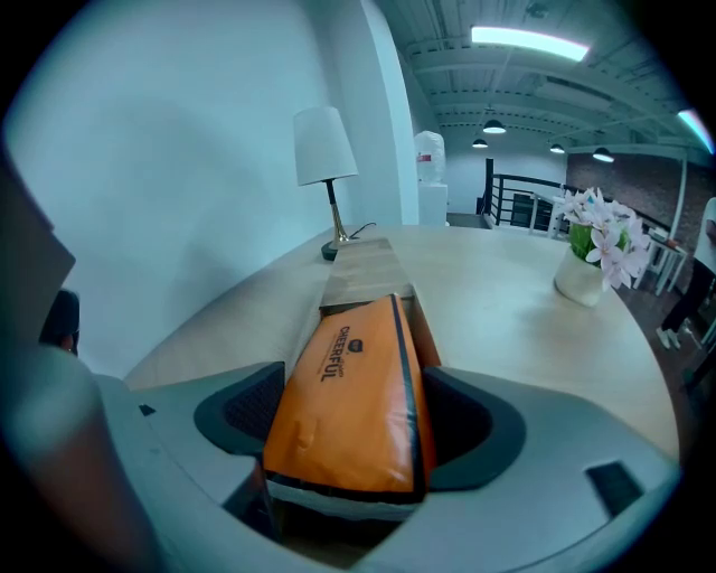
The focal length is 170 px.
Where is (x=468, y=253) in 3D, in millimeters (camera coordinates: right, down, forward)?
(283, -78, 379)

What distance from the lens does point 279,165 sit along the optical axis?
19.44 inches

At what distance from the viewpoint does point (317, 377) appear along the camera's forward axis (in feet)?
0.265

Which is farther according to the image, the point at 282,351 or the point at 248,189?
the point at 248,189

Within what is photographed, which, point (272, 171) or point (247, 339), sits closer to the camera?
point (247, 339)

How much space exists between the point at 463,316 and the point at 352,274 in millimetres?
177

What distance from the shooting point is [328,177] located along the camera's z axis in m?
0.335

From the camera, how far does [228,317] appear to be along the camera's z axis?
0.321 m

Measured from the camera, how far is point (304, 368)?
90 mm

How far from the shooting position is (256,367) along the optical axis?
75 millimetres

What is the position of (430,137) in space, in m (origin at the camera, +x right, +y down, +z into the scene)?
(0.607, -1.214, 1.064)

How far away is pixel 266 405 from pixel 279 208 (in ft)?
2.046

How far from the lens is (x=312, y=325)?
15.9cm

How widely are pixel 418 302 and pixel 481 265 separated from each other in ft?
0.931

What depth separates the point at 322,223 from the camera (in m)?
0.747

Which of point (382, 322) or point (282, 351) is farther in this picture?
point (282, 351)

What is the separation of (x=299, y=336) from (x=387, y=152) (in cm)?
96.8
